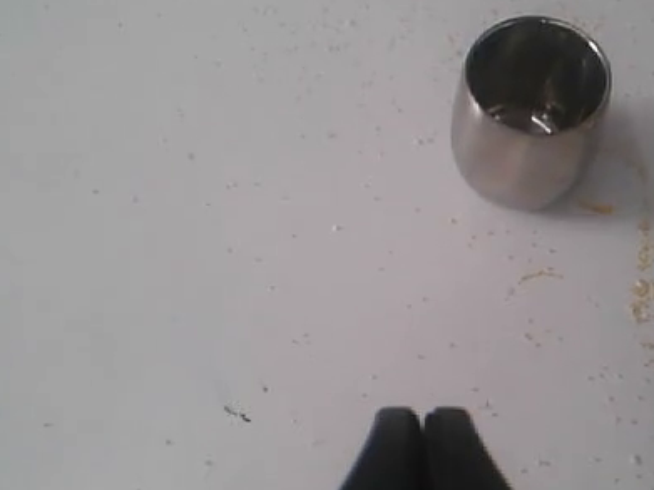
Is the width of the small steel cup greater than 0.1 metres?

no

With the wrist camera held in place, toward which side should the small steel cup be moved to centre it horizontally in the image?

left

